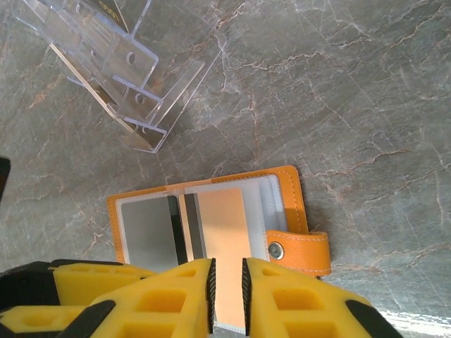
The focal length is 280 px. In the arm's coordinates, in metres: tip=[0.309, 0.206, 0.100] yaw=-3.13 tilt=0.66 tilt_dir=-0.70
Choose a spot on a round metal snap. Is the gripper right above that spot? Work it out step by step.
Round metal snap: at (276, 251)
Going straight down, the gripper lands at: (296, 222)
Offset right in the picture ~ -0.007 m
Offset up in the picture ~ -0.015 m
Picture right, in the arm's axes = (cos(yaw), sin(yaw)) = (cos(-3.13), sin(-3.13)) = (-1.000, -0.012)
Picture up, in the arm's axes = (-sin(yaw), cos(yaw)) = (0.012, -1.000)
Move = offset right * picture right + offset up * picture up = -0.007 * (-1.000, -0.012) + (-0.015) * (0.012, -1.000) = (0.007, 0.015) m
Goal = tip + move = (0.309, 0.206) + (0.007, 0.015) = (0.316, 0.221) m
Length of the move = sqrt(0.007**2 + 0.015**2) = 0.017 m
Lined up (within 0.02 m)? 0.017 < 0.02, so yes
